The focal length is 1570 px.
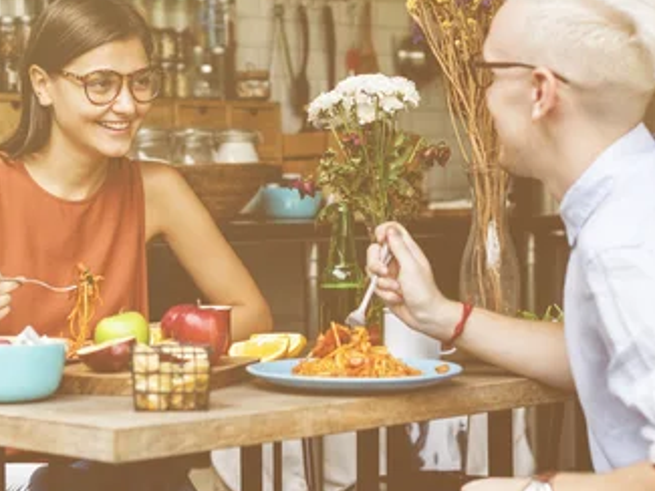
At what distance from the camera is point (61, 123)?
10.5 feet

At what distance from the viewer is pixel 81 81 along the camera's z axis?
3.13 m

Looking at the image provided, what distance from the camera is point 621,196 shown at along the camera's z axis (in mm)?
1951

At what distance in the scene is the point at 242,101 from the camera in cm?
655

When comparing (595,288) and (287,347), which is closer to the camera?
(595,288)

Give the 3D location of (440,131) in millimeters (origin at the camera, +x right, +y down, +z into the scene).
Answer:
(560, -565, 7784)

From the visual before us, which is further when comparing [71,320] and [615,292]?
[71,320]

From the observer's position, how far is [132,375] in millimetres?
2096

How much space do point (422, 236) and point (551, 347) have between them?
12.1 ft

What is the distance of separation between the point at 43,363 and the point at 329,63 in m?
5.15

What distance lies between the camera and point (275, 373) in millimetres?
2320

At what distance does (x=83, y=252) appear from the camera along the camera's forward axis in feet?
10.5

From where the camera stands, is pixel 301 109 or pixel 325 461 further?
pixel 301 109

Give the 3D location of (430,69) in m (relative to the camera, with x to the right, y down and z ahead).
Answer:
(0.50, -0.86, 7.64)

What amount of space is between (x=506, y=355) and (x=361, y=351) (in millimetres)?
242

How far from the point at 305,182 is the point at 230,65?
383 centimetres

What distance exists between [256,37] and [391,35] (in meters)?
0.84

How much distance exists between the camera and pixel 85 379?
2271mm

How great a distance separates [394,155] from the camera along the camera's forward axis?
2.77m

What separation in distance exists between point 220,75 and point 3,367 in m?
4.55

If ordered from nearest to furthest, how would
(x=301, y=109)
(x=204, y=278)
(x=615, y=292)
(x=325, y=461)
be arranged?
1. (x=615, y=292)
2. (x=204, y=278)
3. (x=325, y=461)
4. (x=301, y=109)

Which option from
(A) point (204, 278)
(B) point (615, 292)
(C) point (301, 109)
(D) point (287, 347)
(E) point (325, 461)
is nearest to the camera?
(B) point (615, 292)

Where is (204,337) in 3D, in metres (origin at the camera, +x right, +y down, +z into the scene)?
(-0.19, 0.14, 2.46)
